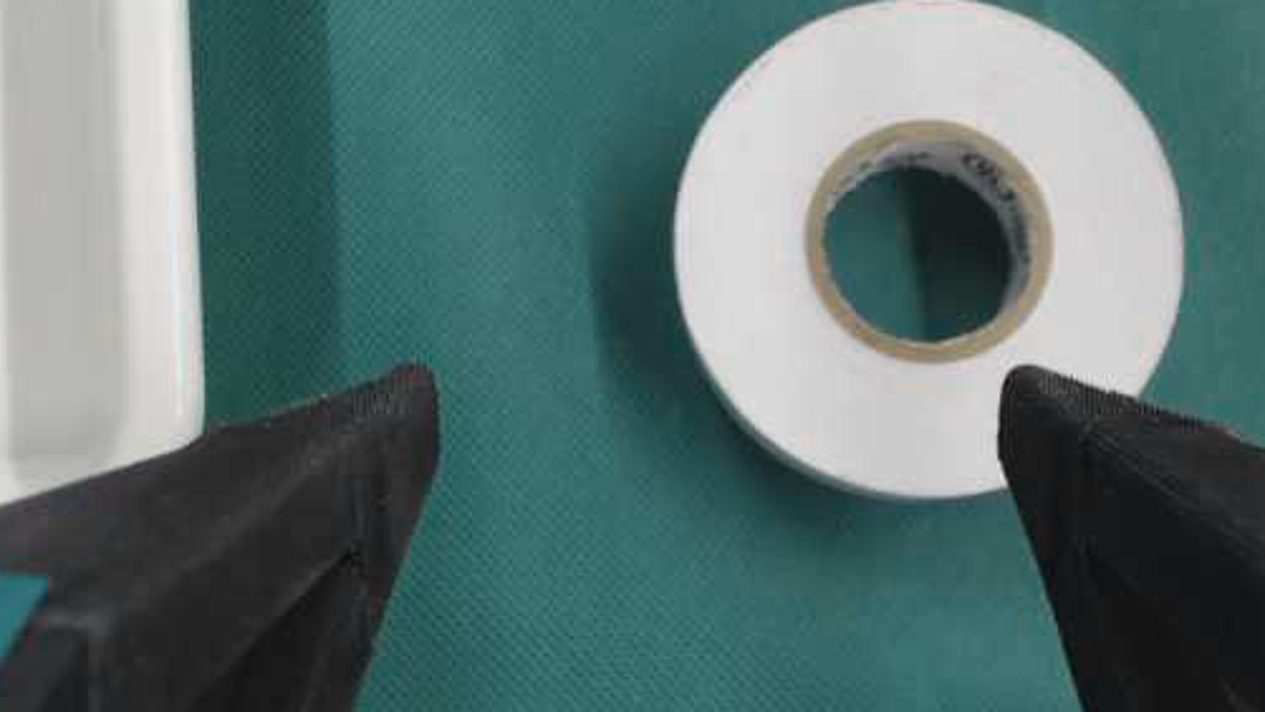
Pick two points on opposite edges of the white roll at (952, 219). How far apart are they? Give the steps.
True size ≈ 7.6 cm
Edge pixels: (717, 386), (1127, 96)
Size in pixels = sqrt((1127 - 717)^2 + (386 - 96)^2) = 502 px
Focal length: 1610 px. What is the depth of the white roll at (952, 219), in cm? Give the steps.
Distance = focal length * true size / size in pixels = 1610 * 7.6 / 502 = 24.4 cm
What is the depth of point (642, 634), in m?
0.246
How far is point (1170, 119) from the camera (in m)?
0.259
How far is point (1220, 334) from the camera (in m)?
0.254
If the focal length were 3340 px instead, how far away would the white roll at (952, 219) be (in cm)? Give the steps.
Distance = focal length * true size / size in pixels = 3340 * 7.6 / 502 = 50.6 cm
